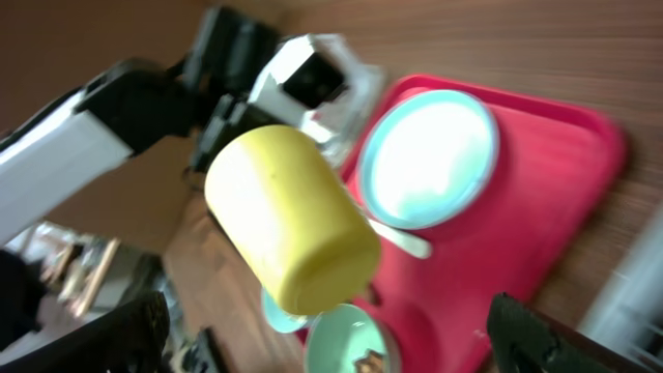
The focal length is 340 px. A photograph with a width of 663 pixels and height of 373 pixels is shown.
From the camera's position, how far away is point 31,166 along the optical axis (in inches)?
10.23

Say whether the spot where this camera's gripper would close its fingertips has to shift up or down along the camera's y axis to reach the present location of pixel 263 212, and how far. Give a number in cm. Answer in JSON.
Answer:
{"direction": "up", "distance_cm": 2.3}

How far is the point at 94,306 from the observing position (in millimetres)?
2347

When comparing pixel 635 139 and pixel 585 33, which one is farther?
pixel 585 33

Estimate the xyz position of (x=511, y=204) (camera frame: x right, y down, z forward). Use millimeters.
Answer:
(187, 19, 341)

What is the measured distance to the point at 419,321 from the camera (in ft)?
1.21

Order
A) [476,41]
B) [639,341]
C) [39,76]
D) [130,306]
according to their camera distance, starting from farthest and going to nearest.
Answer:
[39,76] → [476,41] → [639,341] → [130,306]

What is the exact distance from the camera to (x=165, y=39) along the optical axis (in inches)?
31.24

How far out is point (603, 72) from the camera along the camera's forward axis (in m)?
0.32

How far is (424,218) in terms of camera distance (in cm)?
40.1

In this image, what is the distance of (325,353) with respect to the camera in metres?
0.41

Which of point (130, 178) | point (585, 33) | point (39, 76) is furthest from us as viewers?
point (130, 178)

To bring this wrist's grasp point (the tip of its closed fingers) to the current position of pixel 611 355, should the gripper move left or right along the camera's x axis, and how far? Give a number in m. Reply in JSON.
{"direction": "right", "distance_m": 0.053}

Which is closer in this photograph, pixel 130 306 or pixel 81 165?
pixel 130 306

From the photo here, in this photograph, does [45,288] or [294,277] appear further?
[45,288]

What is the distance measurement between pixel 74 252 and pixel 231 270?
93.24 inches

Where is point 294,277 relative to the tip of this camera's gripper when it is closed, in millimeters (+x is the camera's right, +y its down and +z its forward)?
(-14, 3, 45)

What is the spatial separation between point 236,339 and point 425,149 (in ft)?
1.51

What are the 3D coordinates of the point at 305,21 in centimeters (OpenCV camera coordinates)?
(-5.7, -40.6, 82.7)

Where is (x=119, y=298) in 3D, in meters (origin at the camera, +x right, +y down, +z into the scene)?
(-1.552, 0.843, 2.478)

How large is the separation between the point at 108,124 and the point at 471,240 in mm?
358

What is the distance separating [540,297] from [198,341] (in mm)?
593

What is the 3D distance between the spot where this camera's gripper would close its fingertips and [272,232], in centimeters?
5.9

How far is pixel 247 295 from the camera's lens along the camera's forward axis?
616 mm

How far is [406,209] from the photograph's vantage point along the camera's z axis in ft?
1.39

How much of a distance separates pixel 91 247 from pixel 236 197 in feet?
9.19

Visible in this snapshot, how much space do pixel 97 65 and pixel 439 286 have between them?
81.5 centimetres
